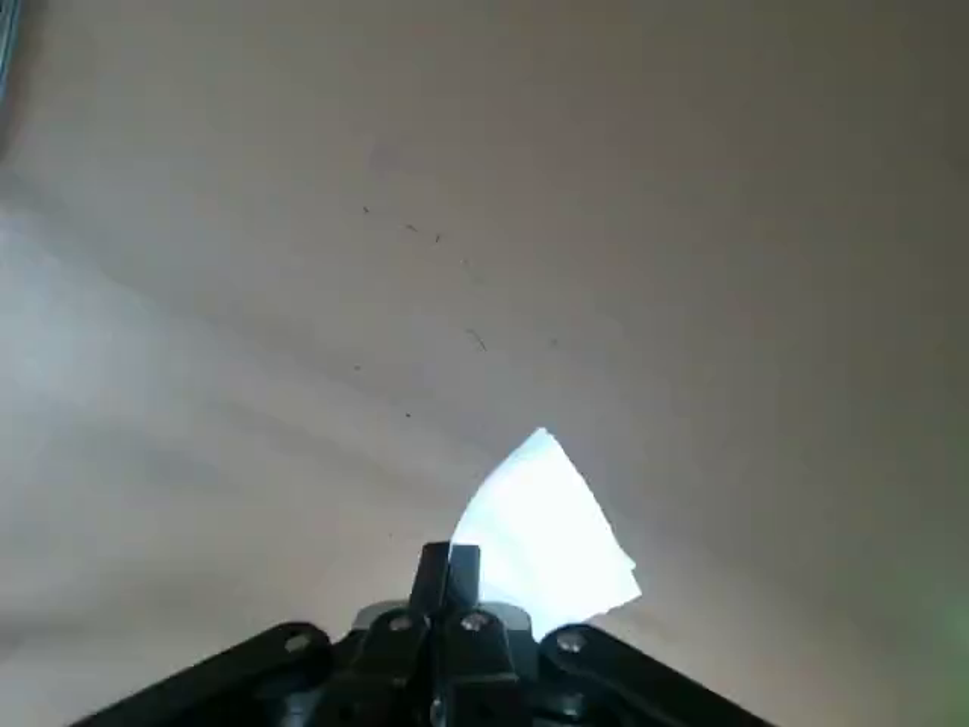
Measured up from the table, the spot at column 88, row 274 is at 0 cm.
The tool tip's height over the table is 31 cm.
